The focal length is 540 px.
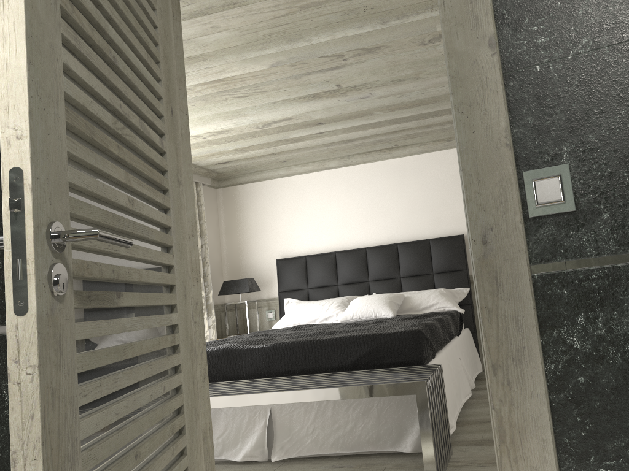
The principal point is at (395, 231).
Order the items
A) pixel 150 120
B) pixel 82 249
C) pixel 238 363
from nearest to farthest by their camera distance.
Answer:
1. pixel 82 249
2. pixel 150 120
3. pixel 238 363

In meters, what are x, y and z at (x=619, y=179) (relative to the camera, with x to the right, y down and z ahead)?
(0.58, -0.14, 1.40)

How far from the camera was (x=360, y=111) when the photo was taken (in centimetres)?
513

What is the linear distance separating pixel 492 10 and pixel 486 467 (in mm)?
2505

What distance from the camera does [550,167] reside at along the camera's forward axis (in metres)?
1.46

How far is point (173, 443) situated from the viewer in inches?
64.9

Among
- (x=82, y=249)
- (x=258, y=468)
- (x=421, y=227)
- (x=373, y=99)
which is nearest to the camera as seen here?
(x=82, y=249)

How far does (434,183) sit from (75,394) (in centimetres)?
568

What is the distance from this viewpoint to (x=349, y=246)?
6.75m

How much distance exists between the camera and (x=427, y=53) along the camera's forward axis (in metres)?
4.03

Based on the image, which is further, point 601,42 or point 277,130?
point 277,130

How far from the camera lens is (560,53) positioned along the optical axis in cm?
147

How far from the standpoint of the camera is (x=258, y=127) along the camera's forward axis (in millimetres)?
5253

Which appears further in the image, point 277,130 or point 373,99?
point 277,130

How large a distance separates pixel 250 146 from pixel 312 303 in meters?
1.91

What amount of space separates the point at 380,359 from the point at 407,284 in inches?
111

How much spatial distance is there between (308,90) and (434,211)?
255 cm

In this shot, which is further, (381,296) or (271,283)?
(271,283)

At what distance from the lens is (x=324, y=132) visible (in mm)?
5662

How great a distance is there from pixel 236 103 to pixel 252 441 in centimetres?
273

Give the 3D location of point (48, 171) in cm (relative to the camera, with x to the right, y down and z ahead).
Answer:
(-67, -12, 104)

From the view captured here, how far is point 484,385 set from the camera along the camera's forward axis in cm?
547

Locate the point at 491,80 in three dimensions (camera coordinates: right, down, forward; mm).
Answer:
(274, -431, 1530)
